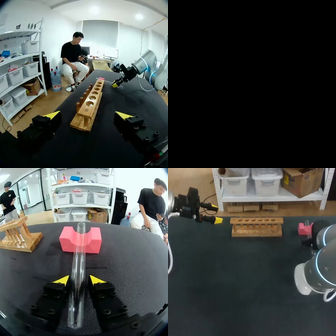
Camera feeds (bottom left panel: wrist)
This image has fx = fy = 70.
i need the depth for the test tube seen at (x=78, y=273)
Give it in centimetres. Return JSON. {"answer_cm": 10.4}
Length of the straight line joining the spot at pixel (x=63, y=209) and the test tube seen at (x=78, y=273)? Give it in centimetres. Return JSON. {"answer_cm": 174.0}
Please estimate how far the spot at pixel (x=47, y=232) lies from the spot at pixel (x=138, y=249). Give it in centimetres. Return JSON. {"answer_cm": 28.1}
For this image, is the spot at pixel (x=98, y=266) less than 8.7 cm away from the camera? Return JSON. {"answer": false}
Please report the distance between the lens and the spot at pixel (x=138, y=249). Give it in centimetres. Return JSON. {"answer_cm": 17.0}
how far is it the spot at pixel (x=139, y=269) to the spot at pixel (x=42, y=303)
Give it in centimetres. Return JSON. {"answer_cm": 18.0}
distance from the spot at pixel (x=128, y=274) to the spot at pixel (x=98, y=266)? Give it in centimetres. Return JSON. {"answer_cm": 6.5}
